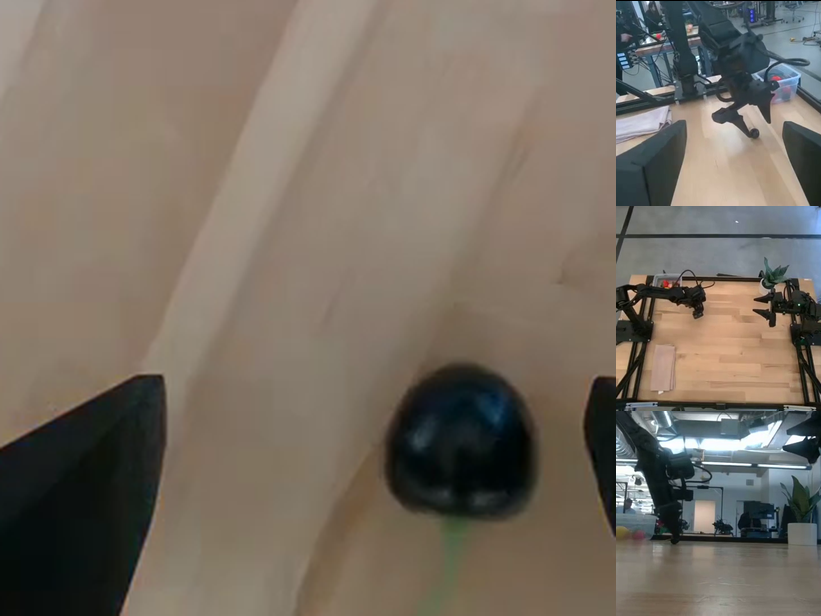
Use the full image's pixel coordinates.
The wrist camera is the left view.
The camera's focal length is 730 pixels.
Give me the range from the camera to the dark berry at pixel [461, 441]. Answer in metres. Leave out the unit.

0.120

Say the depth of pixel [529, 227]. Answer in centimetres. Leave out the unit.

12.8

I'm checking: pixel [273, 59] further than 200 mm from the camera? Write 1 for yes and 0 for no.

0

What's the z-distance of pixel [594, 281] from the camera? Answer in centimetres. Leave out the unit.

12.7

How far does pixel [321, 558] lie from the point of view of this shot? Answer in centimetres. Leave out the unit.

13.3

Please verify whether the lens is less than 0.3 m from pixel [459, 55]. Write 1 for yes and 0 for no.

1

